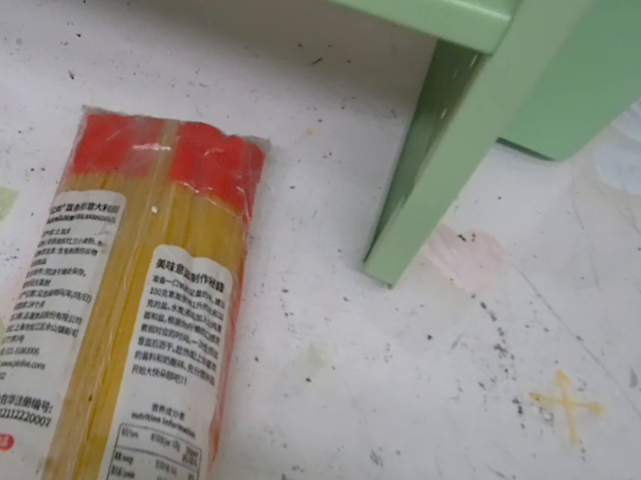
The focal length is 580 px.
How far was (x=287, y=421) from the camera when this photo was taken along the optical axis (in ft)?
0.741

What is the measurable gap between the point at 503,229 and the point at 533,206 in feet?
0.073

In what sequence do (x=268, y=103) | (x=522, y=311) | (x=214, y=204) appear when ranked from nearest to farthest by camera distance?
(x=214, y=204) < (x=522, y=311) < (x=268, y=103)

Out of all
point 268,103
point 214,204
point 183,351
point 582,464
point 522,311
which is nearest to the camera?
point 183,351

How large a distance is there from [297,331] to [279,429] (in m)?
0.039

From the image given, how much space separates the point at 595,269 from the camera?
305 millimetres

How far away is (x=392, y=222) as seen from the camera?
9.02 inches

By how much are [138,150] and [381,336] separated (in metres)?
0.122

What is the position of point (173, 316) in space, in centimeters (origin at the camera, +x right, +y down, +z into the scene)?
(-5.1, 2.6, 19.9)

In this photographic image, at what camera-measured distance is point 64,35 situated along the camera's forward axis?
0.298 m

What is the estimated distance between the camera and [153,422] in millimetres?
179

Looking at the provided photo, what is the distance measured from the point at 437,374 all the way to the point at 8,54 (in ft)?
0.831

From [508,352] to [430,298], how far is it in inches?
1.31

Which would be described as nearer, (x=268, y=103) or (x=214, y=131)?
(x=214, y=131)

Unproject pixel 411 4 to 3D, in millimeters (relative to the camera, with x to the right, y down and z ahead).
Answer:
(21, -57, 166)

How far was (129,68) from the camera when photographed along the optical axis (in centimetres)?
29.7

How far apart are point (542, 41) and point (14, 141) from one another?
21.5 cm

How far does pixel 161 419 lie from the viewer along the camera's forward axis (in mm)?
180

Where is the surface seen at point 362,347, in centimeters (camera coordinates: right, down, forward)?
(1.3, 4.0, 25.1)

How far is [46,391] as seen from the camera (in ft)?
0.564

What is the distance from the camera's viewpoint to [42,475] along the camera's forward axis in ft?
0.525

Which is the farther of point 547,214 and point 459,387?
point 547,214

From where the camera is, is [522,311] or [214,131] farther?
[522,311]
